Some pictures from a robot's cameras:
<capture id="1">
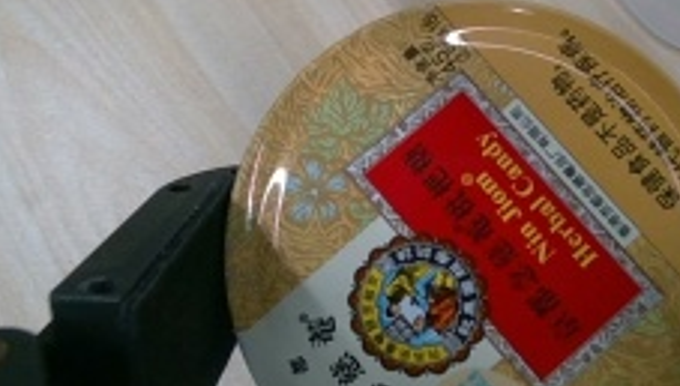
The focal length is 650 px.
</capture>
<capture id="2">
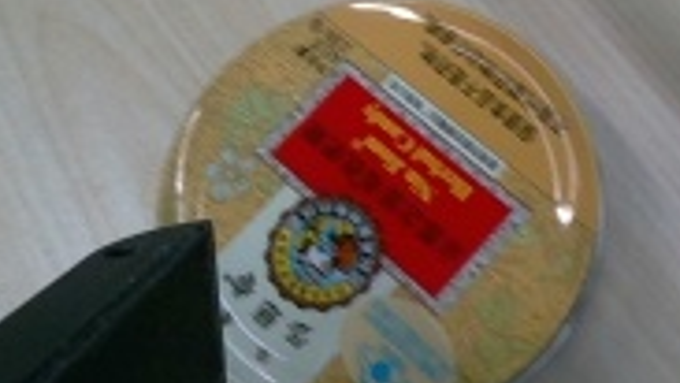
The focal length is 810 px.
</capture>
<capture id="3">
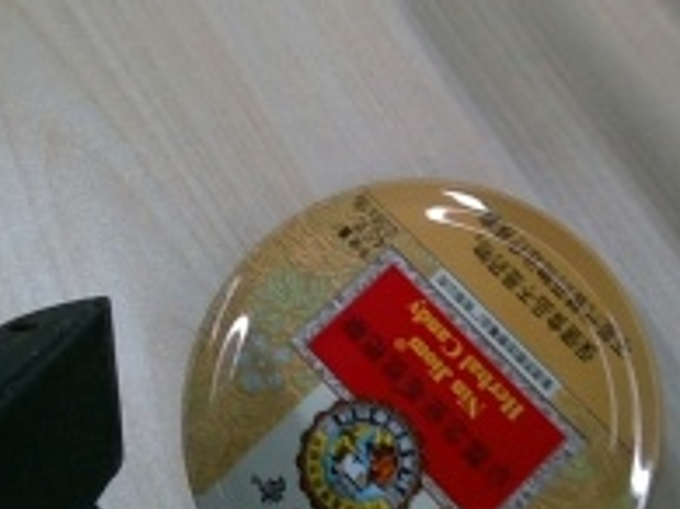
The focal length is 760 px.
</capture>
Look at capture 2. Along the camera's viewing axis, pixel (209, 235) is 3.6in out.
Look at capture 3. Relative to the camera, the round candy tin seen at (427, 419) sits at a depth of 4.3in.
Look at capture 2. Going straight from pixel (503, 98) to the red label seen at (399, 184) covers 0.8in.
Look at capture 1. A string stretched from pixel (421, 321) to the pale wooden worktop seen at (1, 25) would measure 5.9in.
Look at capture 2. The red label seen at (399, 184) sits 5.0in from the camera.
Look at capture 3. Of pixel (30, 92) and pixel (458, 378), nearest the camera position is pixel (458, 378).
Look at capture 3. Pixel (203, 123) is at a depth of 5.9in.
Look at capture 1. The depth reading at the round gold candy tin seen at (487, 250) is 3.1in.
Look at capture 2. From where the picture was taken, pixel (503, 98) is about 5.0in away.
